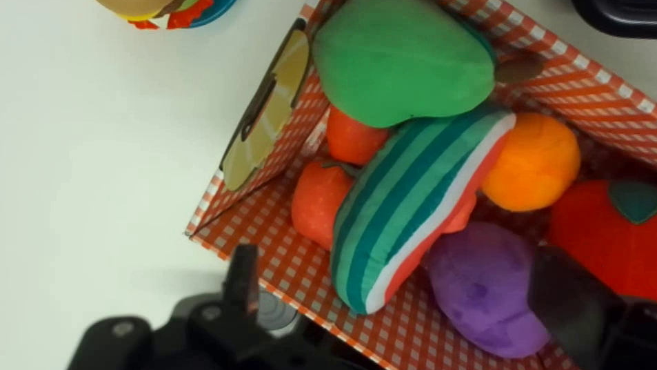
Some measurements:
In this image, the depth of the point at [544, 172] is roughly 278 millimeters.
The straight-line distance between the point at [68, 155] and the point at [608, 166] is 372 millimeters.
From the point at [272, 174] to the point at [618, 3] it is 212 millimeters.
distance from the point at [544, 172] to the point at [267, 60] is roughly 179 millimeters
Relative to the camera, the point at [272, 174] sits at a depth of 330 millimeters.
Of the point at [608, 166] and the point at [151, 338], the more distant from the viewpoint is the point at [608, 166].
Along the camera's viewing axis, the point at [267, 60] is 329 millimeters out.
